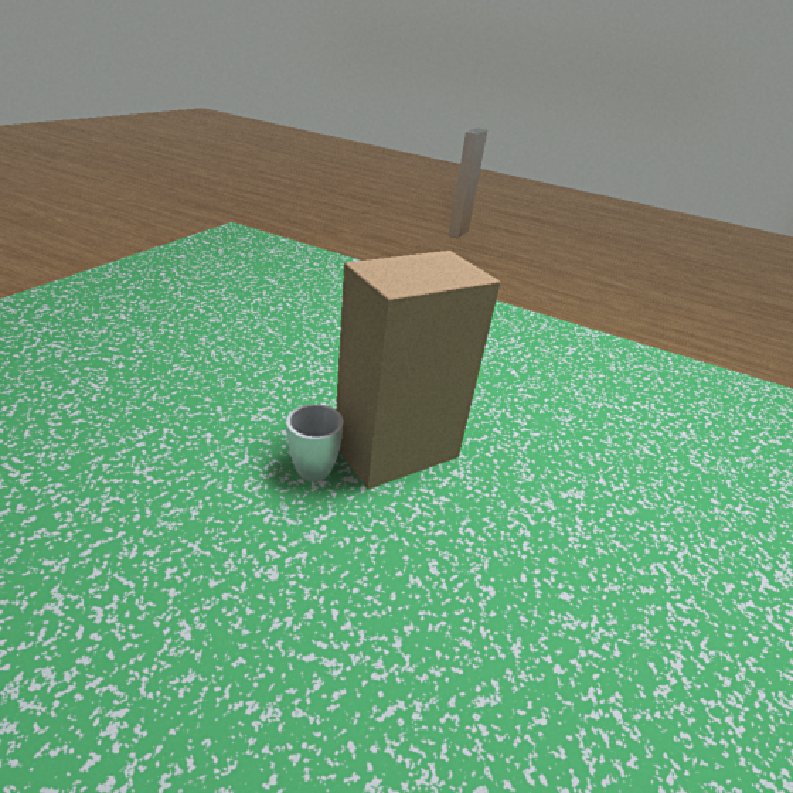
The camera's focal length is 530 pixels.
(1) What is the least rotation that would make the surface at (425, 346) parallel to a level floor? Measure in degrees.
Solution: 90°.
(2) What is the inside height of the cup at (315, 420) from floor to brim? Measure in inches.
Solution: 2.2 in.
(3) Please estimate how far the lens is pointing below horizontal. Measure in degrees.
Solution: 35°.
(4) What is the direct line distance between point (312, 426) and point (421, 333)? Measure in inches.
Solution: 6.0 in.
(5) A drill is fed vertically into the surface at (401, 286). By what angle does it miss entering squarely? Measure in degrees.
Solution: 0°.
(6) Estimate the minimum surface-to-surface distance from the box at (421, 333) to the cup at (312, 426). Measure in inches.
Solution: 0.4 in.
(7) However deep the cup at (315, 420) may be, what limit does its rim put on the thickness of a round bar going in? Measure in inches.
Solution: 1.8 in.
